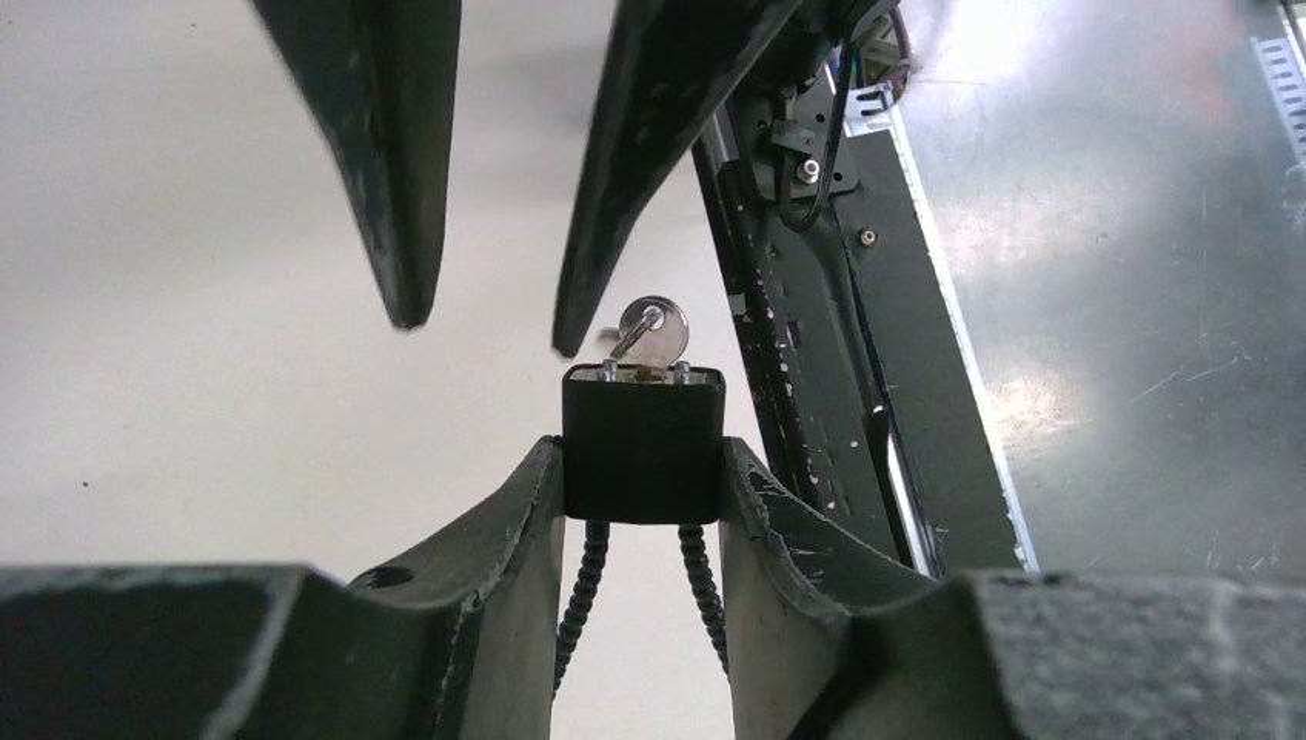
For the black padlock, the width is 3 cm.
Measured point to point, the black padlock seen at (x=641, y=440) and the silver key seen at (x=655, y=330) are 2 cm apart.
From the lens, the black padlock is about 13 cm away.
